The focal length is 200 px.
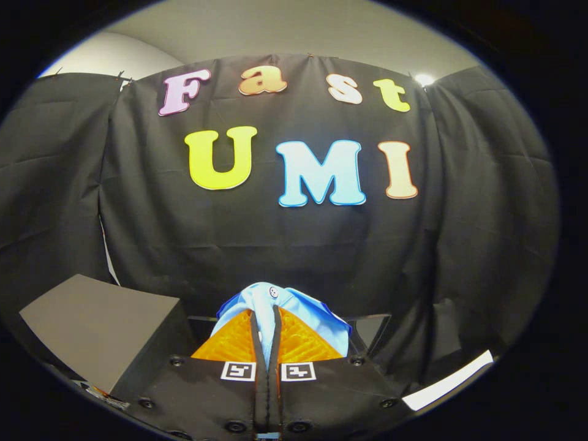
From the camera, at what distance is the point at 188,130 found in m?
0.735

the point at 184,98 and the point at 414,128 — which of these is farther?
the point at 414,128

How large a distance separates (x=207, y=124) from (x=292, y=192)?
0.522 metres

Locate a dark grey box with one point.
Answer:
(100, 324)

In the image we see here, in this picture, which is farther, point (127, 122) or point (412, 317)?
point (412, 317)

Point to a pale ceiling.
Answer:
(290, 37)

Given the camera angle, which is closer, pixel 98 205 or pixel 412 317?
pixel 98 205

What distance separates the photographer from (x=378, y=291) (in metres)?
0.863

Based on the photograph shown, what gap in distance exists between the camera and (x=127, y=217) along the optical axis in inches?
27.51

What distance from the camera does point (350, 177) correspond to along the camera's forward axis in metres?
0.785

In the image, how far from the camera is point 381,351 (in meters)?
0.904

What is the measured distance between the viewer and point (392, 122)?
762 mm

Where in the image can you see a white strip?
(449,381)

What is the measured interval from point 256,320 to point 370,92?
1105mm

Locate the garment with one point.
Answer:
[296, 309]

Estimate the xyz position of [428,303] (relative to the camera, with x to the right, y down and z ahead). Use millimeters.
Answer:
(707, 464, 766)

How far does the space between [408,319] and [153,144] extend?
1.687 m

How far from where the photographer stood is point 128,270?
72.1 centimetres

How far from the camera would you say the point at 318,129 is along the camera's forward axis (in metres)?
0.761

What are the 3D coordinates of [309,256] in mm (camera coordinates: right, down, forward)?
(65, 170, 822)

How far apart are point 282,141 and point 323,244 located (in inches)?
20.36
